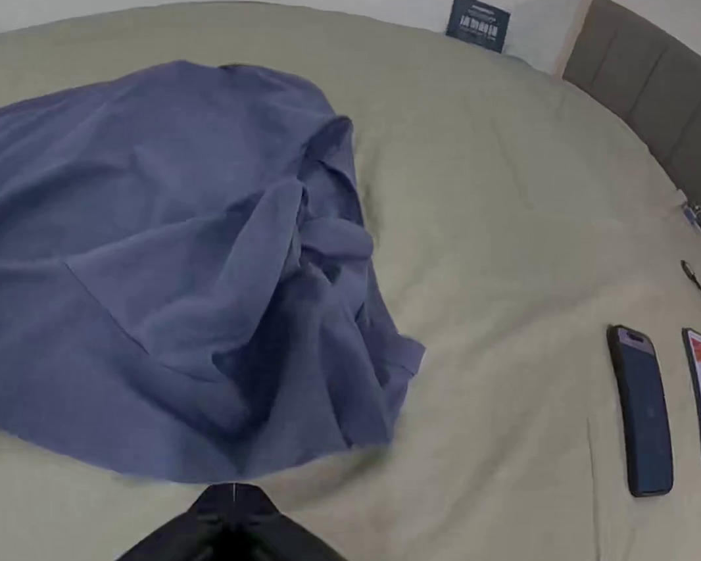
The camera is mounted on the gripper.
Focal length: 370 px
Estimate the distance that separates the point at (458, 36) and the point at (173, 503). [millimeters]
The distance is about 1203 mm.
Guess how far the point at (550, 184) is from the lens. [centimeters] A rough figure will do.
It's roughly 41 cm from the lens.
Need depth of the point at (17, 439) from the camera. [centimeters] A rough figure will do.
About 13 cm.
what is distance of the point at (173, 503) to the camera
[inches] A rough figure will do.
Approximately 6 in.
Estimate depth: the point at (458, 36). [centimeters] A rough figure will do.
93 cm.
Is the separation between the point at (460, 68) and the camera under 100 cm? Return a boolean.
True
